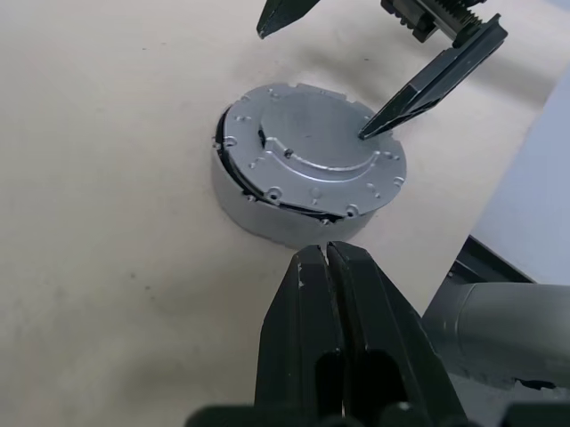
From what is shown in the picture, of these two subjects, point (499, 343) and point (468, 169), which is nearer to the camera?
point (468, 169)

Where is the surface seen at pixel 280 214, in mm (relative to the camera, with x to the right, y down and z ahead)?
(-2, 0, 149)

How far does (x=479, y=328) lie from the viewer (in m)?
0.330

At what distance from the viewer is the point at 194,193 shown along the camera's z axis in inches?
6.74

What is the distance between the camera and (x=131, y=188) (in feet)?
0.539

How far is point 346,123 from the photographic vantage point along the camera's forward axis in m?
0.175

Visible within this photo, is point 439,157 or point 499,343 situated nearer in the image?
point 439,157

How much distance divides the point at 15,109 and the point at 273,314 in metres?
0.179

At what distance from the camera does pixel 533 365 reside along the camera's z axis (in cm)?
29.9

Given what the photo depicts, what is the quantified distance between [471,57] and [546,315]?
25.3 centimetres

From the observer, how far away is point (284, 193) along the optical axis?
14.7 centimetres

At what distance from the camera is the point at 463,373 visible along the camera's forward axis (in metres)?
0.352

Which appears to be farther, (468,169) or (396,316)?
(468,169)

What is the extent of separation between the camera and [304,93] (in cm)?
18.1

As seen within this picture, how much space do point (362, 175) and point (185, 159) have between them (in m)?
0.089

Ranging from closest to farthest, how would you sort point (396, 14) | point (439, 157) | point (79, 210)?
point (79, 210), point (396, 14), point (439, 157)

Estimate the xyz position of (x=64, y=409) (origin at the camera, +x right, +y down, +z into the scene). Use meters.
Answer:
(-0.071, 0.063, 0.113)

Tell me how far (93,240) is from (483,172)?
23.7cm

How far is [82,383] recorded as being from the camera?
11.8cm

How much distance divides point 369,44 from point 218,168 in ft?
0.705

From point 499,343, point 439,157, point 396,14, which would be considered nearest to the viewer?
point 396,14

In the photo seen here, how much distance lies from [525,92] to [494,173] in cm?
13.7

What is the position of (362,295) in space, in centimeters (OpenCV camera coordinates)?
(1.5, 1.6, 6.9)
